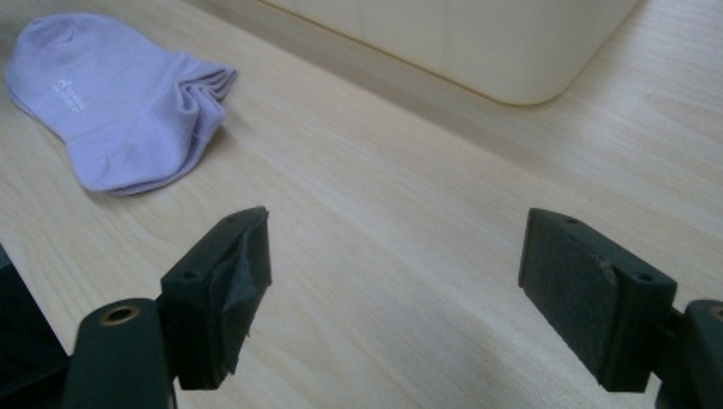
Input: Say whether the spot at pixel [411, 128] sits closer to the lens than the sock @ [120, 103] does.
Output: yes
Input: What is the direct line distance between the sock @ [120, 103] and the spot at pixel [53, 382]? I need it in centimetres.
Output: Around 18 cm.
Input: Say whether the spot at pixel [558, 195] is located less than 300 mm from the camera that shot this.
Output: yes
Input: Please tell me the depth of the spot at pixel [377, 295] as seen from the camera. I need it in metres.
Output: Maybe 0.14 m.
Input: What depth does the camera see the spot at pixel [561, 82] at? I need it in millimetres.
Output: 173 mm.
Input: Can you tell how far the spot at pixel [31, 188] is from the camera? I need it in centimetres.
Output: Its depth is about 19 cm.
